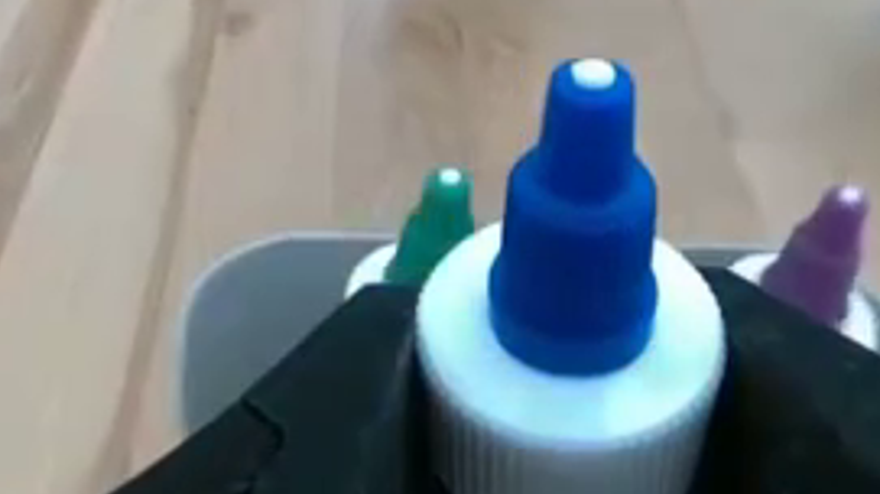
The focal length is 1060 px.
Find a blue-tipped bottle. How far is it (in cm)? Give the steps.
Location: (566, 303)
Edges: (426, 379), (711, 393)
Size in pixels = sqrt((711 - 426)**2 + (393 - 379)**2) = 285 px
True size ~ 2.3 cm
Distance from the camera = focal length * true size / size in pixels = 1060 * 2.3 / 285 = 8.6 cm
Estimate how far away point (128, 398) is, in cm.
26.6
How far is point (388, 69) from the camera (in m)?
0.392
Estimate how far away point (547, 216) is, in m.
0.081
